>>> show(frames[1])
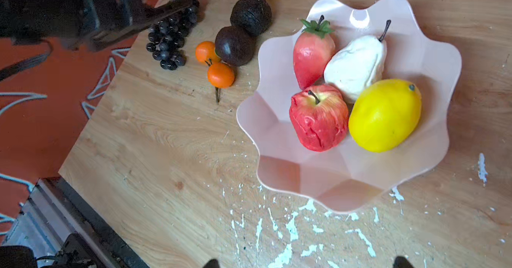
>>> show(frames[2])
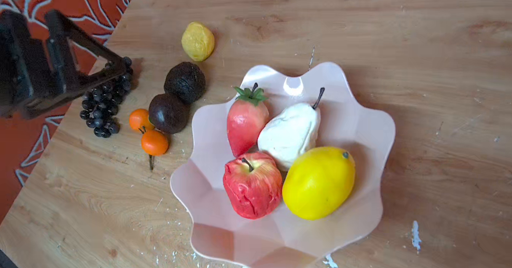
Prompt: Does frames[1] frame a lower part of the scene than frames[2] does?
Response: yes

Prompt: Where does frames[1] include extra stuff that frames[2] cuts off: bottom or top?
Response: bottom

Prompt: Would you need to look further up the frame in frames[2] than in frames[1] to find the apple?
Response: no

